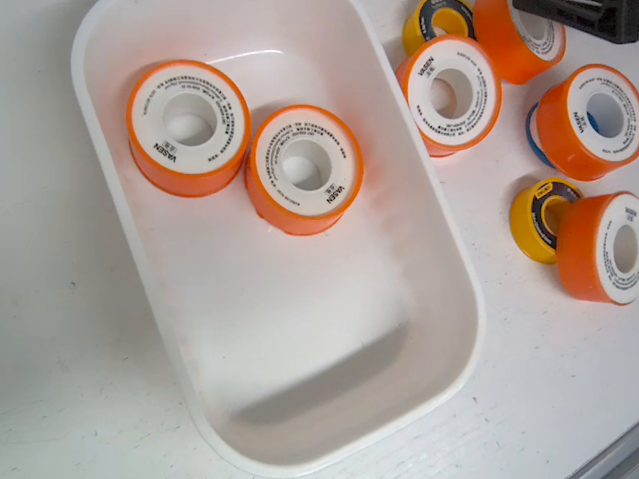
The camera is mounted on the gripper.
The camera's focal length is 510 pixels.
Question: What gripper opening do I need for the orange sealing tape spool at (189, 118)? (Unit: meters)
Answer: approx. 0.067 m

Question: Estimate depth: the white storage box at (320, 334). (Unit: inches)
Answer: approx. 12.3 in

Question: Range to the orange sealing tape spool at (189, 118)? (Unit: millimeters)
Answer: approx. 300 mm

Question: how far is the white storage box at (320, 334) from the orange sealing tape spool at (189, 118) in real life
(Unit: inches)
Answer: approx. 5.7 in

